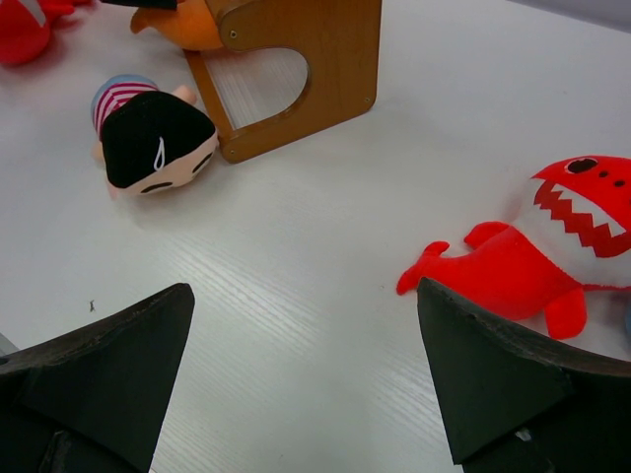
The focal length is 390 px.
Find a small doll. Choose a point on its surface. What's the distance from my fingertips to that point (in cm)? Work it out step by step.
Where the fingertips would meet: at (303, 289), depth ≈ 14.9 cm
Small doll: at (156, 142), depth ≈ 36.7 cm
Forward = object depth − fingertip depth = 36.7 − 14.9 = 21.8 cm
Right of the fingertips ≈ -14.8 cm
Down from the fingertips ≈ -11.1 cm
Total distance = √(forward² + right² + down²) = √(21.8² + (-14.8)² + (-11.1)²) = 28.6 cm
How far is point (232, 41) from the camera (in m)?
0.32
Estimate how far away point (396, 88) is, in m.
0.48
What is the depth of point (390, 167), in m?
0.43
